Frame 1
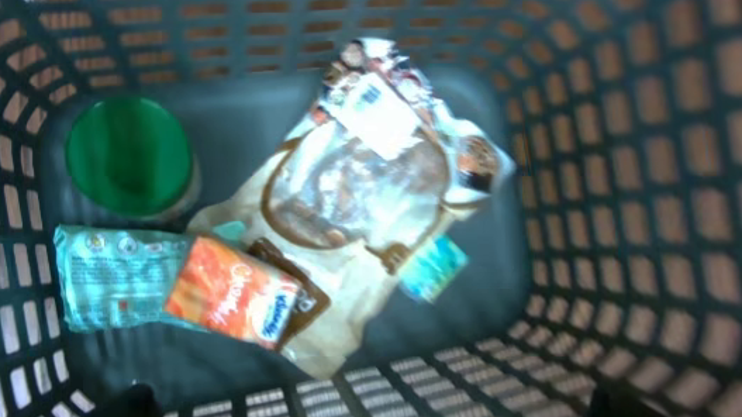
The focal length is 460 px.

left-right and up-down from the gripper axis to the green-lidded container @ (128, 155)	Left by 0.120 m, up by 0.008 m
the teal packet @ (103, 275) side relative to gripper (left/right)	Left
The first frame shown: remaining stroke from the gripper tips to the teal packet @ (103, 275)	0.189 m
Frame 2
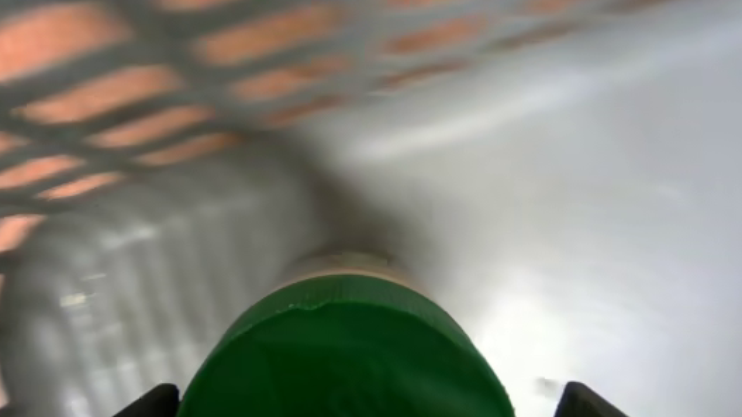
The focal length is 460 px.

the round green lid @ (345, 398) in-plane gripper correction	Right by 0.001 m, up by 0.017 m
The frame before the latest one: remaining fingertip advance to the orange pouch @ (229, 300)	0.165 m
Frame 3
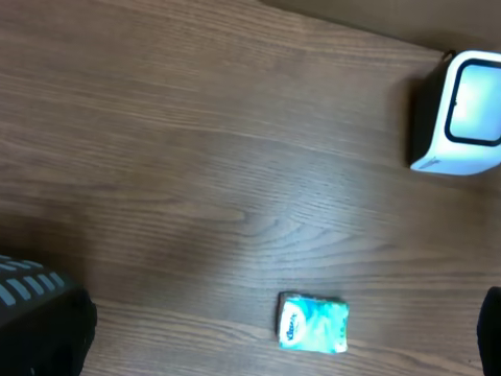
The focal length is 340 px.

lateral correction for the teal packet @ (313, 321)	Right
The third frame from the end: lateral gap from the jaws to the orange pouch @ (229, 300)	Left by 0.069 m
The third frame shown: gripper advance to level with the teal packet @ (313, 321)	0.193 m
